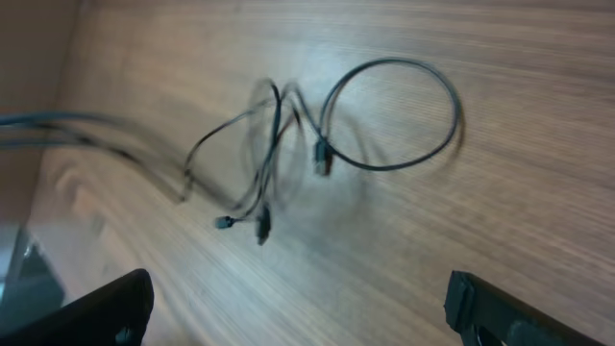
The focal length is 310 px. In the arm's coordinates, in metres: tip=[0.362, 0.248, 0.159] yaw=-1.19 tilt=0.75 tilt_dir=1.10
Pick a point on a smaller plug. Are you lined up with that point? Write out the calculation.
Smaller plug: at (323, 155)
Spot straight below the gripper: (419, 239)
Error right in the picture ≈ -0.084 m
Error up in the picture ≈ 0.072 m
Picture right, in the arm's axes = (cos(yaw), sin(yaw)) = (cos(-1.19), sin(-1.19)) = (0.372, -0.928)
Picture up, in the arm's axes = (-sin(yaw), cos(yaw)) = (0.928, 0.372)
Move = error right * picture right + error up * picture up = -0.084 * (0.372, -0.928) + 0.072 * (0.928, 0.372) = (0.036, 0.105) m
Goal = tip + move = (0.362, 0.248) + (0.036, 0.105) = (0.398, 0.353) m
Length of the move = sqrt(0.036^2 + 0.105^2) = 0.111 m
Lined up (within 0.02 m)? 0.111 >= 0.02, so no
